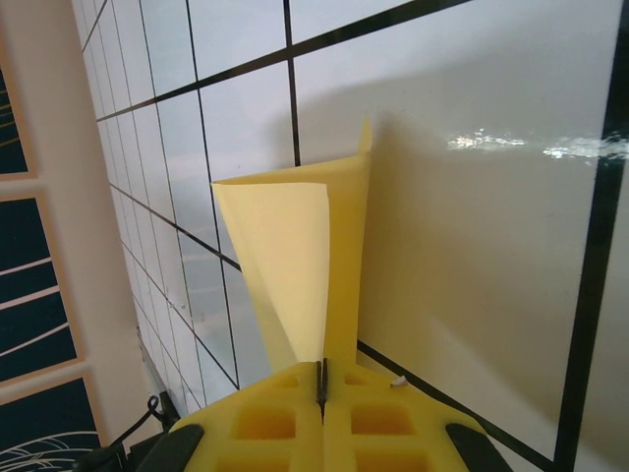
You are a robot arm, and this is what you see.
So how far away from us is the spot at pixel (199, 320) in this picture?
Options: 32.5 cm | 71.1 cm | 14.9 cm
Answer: 32.5 cm
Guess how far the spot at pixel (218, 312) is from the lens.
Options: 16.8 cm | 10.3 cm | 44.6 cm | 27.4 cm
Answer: 27.4 cm
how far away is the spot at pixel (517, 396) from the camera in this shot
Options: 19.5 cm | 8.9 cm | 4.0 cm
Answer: 8.9 cm
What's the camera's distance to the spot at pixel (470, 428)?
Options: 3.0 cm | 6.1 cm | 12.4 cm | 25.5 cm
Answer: 6.1 cm
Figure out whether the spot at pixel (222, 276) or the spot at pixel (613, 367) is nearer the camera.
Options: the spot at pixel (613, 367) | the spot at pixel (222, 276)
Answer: the spot at pixel (613, 367)
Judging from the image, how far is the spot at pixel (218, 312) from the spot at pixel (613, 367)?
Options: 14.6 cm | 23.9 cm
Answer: 23.9 cm
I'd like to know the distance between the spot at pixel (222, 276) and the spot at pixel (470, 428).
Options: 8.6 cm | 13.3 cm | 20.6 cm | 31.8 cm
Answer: 20.6 cm
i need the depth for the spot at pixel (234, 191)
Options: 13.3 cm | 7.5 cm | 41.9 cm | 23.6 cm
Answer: 13.3 cm
